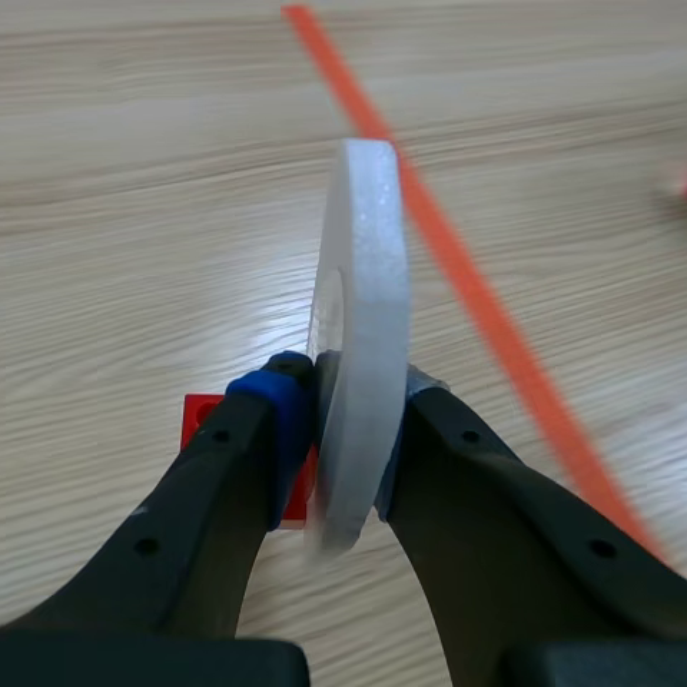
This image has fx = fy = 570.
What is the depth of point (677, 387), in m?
0.263
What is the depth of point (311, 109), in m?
0.328
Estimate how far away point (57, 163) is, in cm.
28.1
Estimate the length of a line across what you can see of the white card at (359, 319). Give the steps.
True size ≈ 9.3 cm
Edge pixels: (342, 551), (373, 141)
Size in the image = √((373 − 342)² + (551 − 141)²) = 411 px
